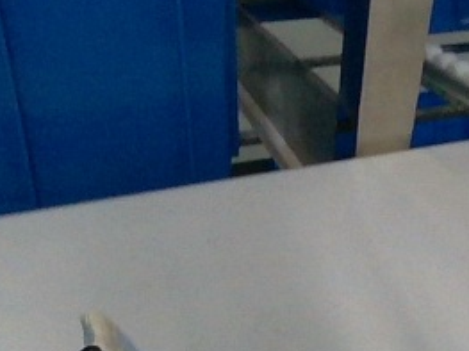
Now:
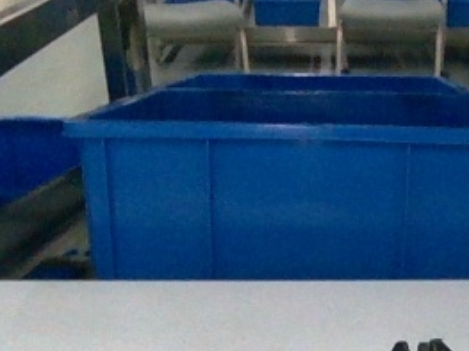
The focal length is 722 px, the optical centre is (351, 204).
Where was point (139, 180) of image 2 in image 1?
out of view
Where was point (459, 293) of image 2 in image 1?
[106, 221]
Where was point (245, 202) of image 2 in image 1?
out of view
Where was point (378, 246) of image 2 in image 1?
out of view
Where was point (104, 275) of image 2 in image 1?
out of view
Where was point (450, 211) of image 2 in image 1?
[90, 80]
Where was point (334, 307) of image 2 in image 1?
out of view
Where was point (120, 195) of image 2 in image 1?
out of view
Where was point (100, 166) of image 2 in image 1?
out of view
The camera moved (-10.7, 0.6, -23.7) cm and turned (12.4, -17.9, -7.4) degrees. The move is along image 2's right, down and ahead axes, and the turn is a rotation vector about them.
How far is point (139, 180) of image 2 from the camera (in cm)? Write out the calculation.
In image 1: out of view, so can't triangulate
Depth by eye ≈ 68.8 cm
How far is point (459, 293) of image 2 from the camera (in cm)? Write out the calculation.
In image 1: (106, 221)
Lens distortion: small
With the camera's turn undone = (106, 221) rotated by (-12.4, 17.9, 7.4) degrees = (327, 359)
Shift in x = 327 − 459 = -132 px
Pixels from centre = 327 − 351 = -24 px
Depth = (focal length × move right − pixels from centre × move ahead) ÷ shift = (722 × (-10.7) − (-24) × (-23.7)) ÷ (-132) = (-7725.4 − 568.8) ÷ (-132) = -8294.2 ÷ (-132) = 62.8 cm
